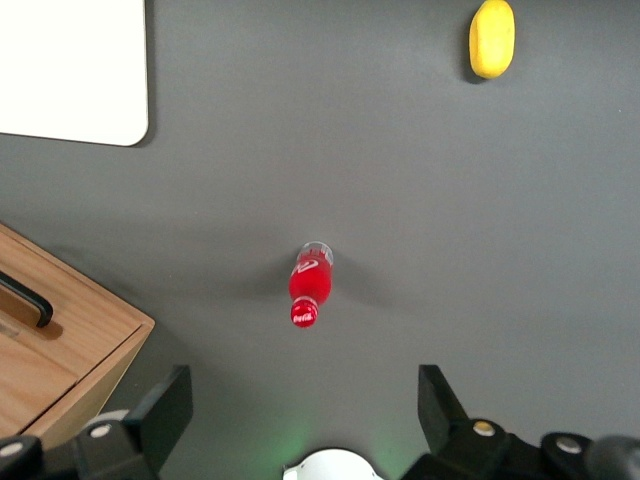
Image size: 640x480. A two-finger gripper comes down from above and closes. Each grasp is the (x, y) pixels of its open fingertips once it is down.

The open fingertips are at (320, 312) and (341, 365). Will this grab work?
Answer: No

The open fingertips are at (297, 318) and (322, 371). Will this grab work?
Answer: No

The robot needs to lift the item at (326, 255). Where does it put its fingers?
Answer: [[275, 313], [333, 286]]

